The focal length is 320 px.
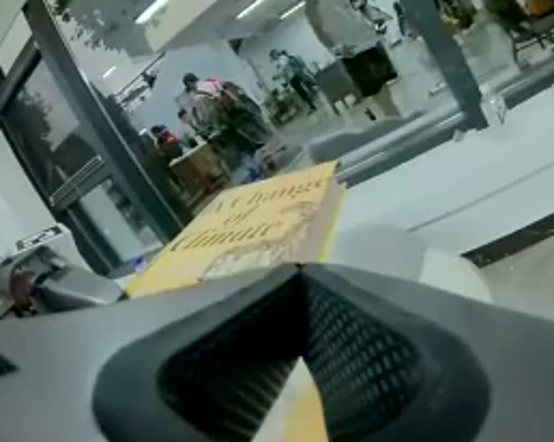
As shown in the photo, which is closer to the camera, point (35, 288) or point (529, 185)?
point (35, 288)

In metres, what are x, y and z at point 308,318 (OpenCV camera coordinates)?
(0.010, 0.034, 0.117)

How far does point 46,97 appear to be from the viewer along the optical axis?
1657 mm

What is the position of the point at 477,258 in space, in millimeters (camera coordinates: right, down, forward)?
(684, 170, 1063)

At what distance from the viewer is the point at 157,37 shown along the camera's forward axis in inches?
55.76

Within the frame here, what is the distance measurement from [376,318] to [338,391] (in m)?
0.043

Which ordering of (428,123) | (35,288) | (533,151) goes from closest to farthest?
1. (35,288)
2. (533,151)
3. (428,123)

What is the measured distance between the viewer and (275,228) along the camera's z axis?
0.903ft

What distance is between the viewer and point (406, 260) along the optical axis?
2.781 feet

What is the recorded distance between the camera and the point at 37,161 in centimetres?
197.2

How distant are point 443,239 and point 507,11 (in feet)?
3.184

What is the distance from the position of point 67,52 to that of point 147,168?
0.786 meters

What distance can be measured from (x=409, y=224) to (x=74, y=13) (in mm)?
1970

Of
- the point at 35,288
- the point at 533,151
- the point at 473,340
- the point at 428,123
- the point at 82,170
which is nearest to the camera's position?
the point at 473,340

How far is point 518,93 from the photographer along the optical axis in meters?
0.932

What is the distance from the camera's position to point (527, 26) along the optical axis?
939 mm

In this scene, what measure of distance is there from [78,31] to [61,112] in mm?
483

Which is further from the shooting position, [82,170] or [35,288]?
[82,170]

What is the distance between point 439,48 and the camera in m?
0.936

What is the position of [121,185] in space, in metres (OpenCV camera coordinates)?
(-0.830, -0.150, 1.702)

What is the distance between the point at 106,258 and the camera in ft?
7.478

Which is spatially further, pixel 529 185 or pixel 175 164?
pixel 175 164

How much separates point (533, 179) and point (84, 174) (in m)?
2.121
